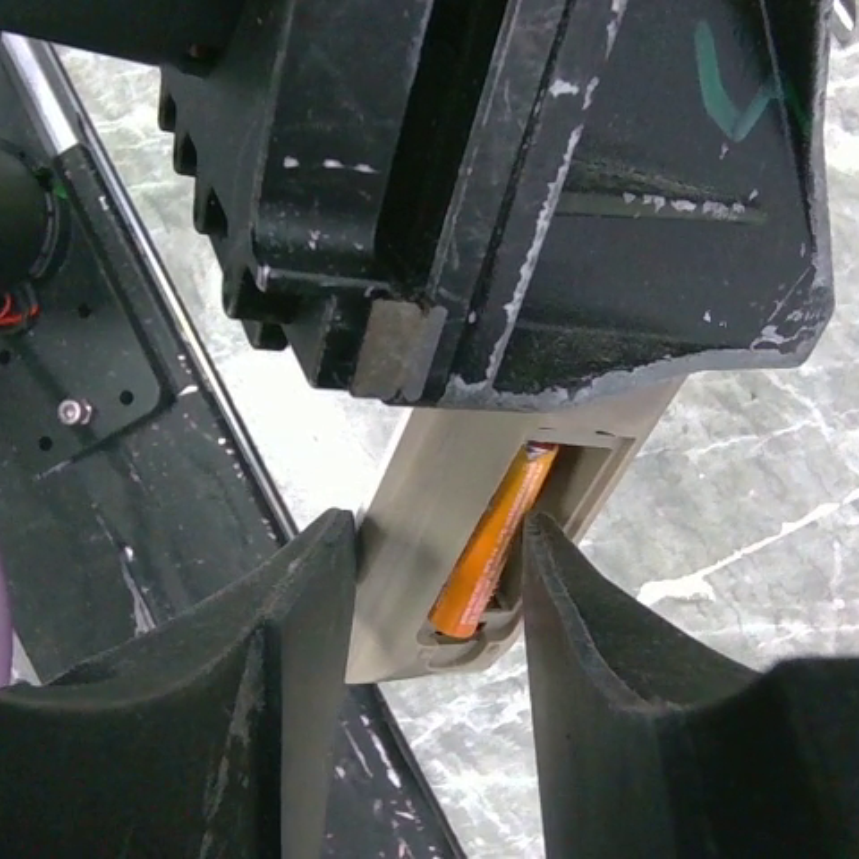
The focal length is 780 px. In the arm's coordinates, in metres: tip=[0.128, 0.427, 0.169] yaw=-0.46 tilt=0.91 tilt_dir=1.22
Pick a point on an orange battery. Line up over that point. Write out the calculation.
Orange battery: pixel (464, 600)
Where the gripper would land: (435, 523)
Error right in the image ~ 0.007 m
Error up in the image ~ -0.014 m
Image right, in the arm's axes = (cos(yaw), sin(yaw)) = (cos(-0.46), sin(-0.46)) = (0.896, -0.444)
Image up, in the arm's axes = (-sin(yaw), cos(yaw)) = (0.444, 0.896)
Move = error right * image right + error up * image up = 0.007 * (0.896, -0.444) + (-0.014) * (0.444, 0.896) = (0.000, -0.016) m
Target = tip + move = (0.128, 0.427) + (0.000, -0.016) = (0.128, 0.411) m
Distance to move = sqrt(0.000**2 + (-0.016)**2) = 0.016 m
Lined up before the move (within 0.02 m)? 0.016 < 0.02, so yes
